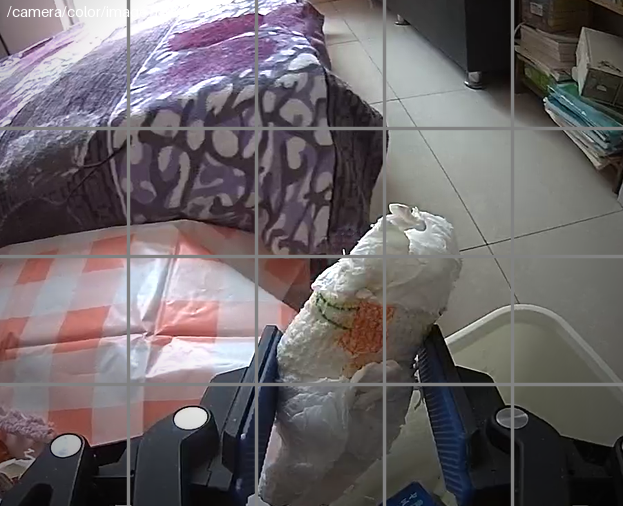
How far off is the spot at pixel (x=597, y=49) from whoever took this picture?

It's roughly 64 centimetres from the lens.

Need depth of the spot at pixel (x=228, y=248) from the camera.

The depth is 51 centimetres.

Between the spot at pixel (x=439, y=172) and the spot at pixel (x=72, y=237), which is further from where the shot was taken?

I think the spot at pixel (x=439, y=172).

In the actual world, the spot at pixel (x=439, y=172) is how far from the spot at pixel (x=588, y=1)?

About 61 centimetres, straight-line.

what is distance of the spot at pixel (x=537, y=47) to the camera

85 centimetres or so.

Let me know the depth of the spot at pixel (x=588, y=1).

Close to 74 centimetres.

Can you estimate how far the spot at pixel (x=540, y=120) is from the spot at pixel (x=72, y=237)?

About 104 centimetres apart.

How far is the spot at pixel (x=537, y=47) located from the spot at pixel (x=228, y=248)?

Just about 88 centimetres.

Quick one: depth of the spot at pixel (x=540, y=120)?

Around 94 centimetres.

